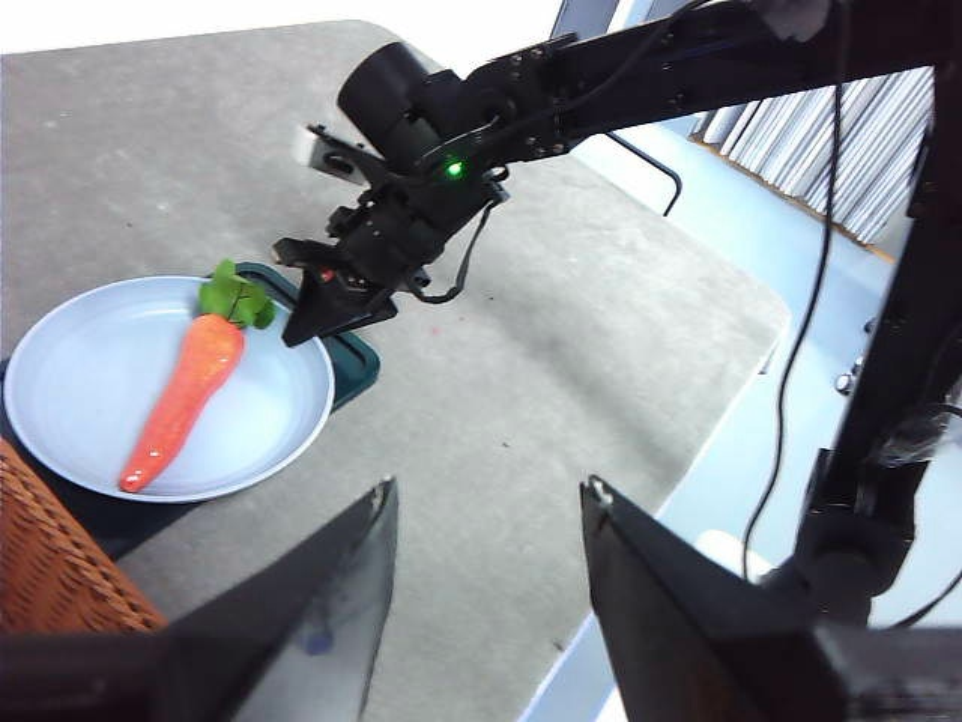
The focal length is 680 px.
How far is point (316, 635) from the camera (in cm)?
8.6
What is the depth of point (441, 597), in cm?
45.4
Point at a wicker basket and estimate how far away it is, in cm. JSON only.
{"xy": [62, 585], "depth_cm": 33.7}
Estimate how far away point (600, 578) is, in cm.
11.7
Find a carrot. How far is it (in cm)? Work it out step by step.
Position in the image: (232, 301)
Edge pixels: (128, 458), (250, 283)
Size in pixels = sqrt((250 - 128)^2 + (458 - 283)^2) = 213 px
True size: about 15.5 cm
Depth = focal length * true size / size in pixels = 680 * 15.5 / 213 = 49.5 cm
